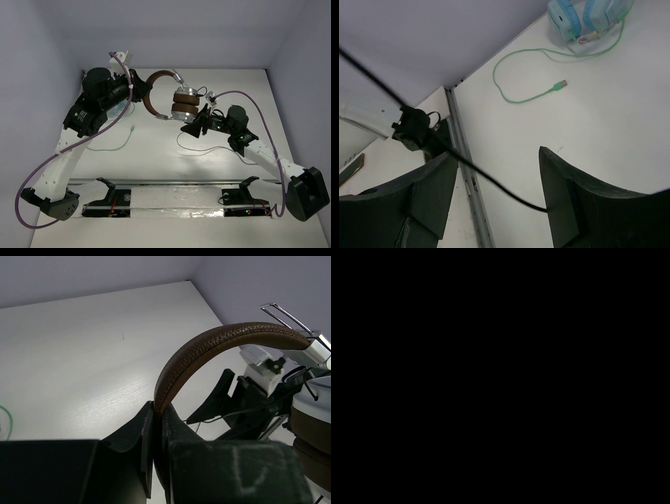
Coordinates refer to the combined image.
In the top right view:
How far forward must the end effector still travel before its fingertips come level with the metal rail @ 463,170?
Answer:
148 mm.
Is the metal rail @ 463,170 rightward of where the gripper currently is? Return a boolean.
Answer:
False
